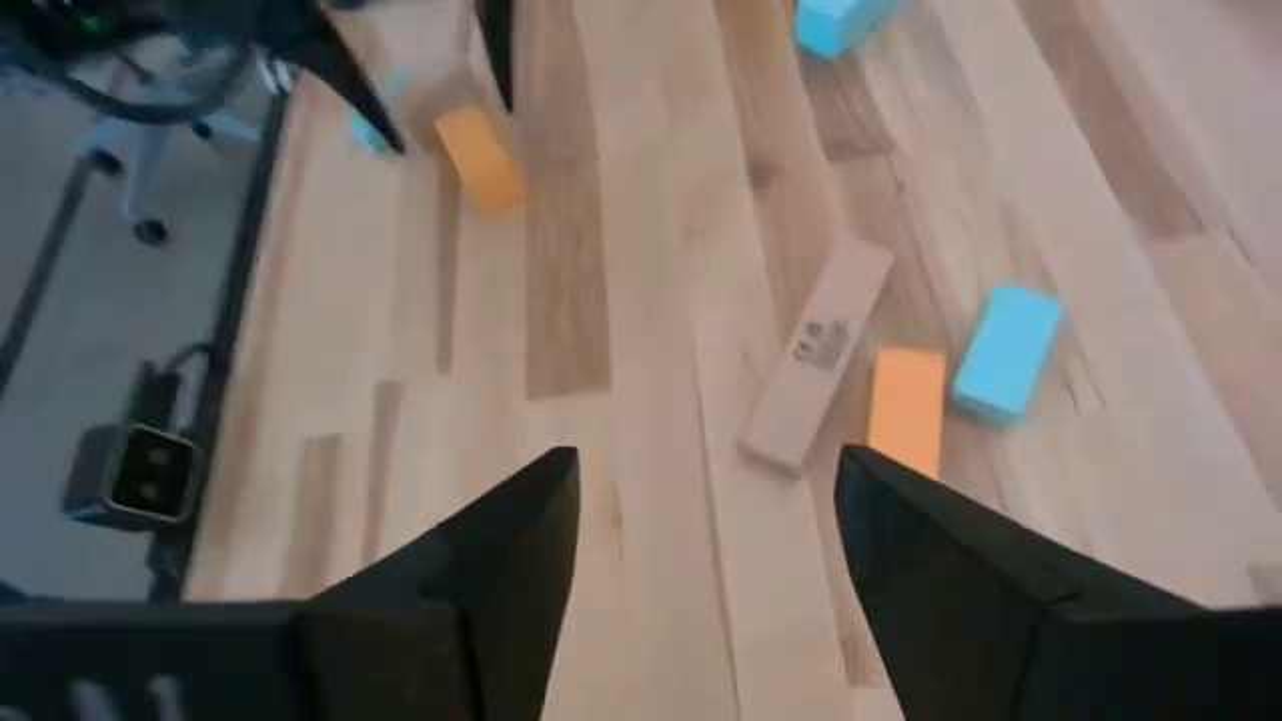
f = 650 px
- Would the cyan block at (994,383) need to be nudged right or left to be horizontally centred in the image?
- Left.
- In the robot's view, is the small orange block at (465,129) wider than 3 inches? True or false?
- False.
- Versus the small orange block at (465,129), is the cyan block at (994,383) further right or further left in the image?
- Right.
